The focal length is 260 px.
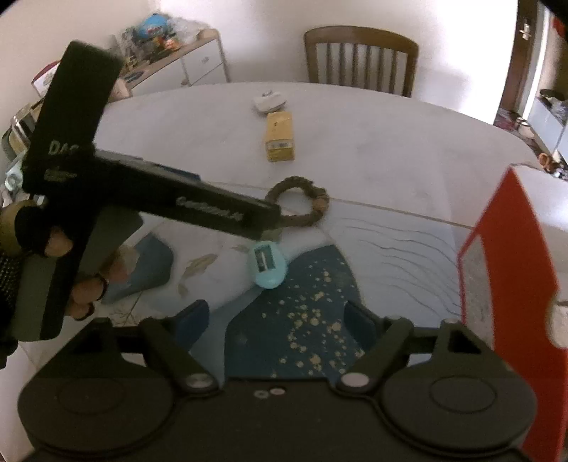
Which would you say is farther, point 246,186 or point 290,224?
point 246,186

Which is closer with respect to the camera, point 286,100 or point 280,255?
point 280,255

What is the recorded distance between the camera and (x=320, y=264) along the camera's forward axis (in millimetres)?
220

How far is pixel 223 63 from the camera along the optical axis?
1.018 meters

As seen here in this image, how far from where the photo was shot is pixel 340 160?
297 mm

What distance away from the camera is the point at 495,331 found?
119mm

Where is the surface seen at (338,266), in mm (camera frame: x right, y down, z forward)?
(50, 19, 217)

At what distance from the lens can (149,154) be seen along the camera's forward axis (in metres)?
0.365

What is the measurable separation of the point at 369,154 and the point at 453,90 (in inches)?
38.71

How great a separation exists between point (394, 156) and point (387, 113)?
0.388 ft

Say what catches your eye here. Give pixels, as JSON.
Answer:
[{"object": "red box", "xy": [511, 277]}]

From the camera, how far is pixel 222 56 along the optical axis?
0.987 m

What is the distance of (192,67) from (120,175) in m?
1.010

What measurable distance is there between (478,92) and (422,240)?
1109 millimetres

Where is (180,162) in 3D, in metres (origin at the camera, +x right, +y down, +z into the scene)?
(-0.134, -0.109, 0.334)

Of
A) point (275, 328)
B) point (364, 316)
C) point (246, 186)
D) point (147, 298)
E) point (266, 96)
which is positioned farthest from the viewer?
point (266, 96)

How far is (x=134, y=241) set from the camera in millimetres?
262

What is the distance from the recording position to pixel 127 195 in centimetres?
11.5
